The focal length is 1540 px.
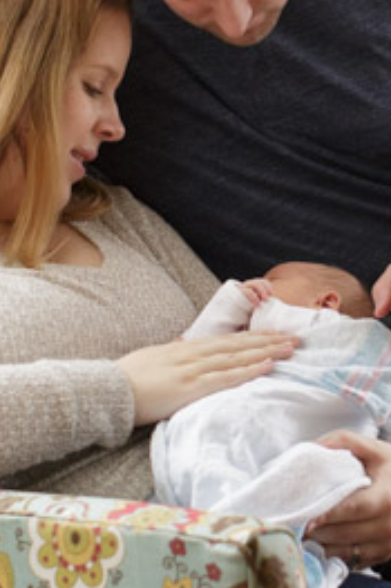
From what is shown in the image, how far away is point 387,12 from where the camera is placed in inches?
73.1

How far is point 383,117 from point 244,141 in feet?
0.57

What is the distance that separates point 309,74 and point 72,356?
1.66 feet

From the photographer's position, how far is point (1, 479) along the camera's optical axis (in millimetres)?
1430

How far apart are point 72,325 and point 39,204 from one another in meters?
0.14

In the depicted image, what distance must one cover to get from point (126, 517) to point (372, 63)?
0.88m

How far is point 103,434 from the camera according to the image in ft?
4.62

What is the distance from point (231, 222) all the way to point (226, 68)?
185 mm

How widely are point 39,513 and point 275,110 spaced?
31.7 inches

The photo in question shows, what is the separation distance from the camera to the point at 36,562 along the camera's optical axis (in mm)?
1158

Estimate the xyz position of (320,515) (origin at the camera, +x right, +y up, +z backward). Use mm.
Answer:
(106, -186, -1326)

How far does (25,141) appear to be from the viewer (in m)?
1.62

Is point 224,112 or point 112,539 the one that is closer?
point 112,539

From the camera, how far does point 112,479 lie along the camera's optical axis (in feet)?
4.80

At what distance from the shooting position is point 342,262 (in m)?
1.83

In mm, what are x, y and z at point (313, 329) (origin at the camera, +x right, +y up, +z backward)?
(116, -35, -1519)

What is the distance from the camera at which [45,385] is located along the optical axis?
1.37 meters

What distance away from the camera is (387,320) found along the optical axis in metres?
1.84

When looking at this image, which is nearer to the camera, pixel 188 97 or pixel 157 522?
pixel 157 522

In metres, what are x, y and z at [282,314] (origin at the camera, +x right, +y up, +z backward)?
(0.09, -0.02, -1.55)

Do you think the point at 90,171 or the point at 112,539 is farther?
the point at 90,171

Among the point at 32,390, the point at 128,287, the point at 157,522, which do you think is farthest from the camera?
the point at 128,287

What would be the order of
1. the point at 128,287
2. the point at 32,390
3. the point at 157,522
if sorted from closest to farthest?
the point at 157,522 < the point at 32,390 < the point at 128,287
